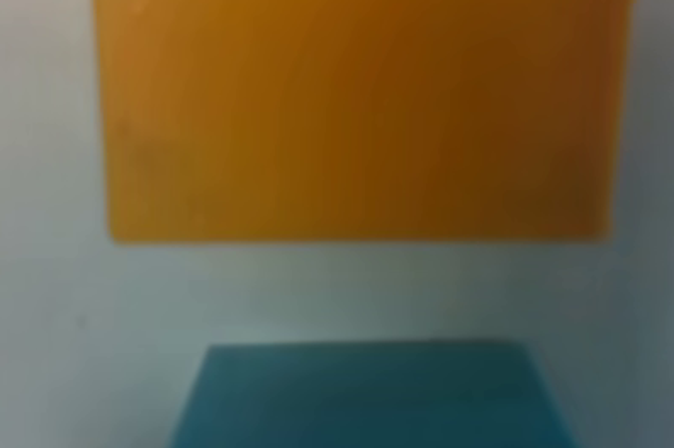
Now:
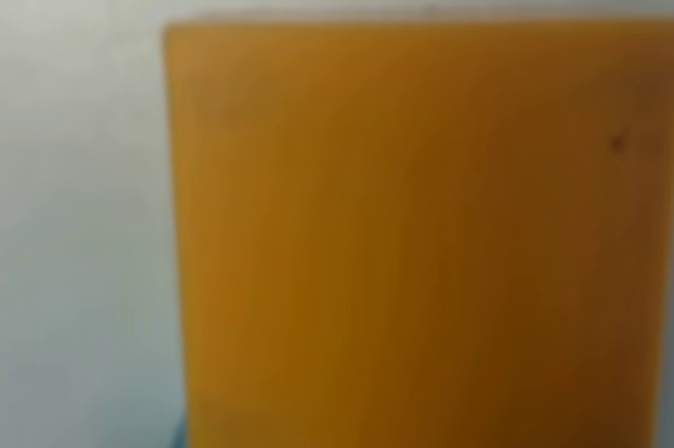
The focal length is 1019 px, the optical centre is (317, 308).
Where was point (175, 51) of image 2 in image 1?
out of view
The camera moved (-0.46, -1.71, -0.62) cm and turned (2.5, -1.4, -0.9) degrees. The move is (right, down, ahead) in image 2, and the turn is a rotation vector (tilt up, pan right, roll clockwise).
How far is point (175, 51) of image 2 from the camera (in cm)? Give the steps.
Match in image 1: out of view, so can't triangulate
Estimated depth ≈ 8.3 cm
